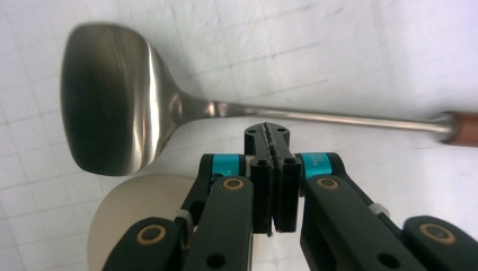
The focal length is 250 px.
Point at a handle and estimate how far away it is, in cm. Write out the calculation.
Position in the image: (463, 138)
Edges: (460, 112), (460, 145)
Apparent span = 145 − 112 = 33 px
True span ≈ 1.6 cm
Depth = focal length × true span / apparent span = 250 × 1.6 / 33 = 12.1 cm
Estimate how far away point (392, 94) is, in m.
0.129
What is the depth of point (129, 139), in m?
0.137
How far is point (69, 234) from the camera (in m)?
0.158
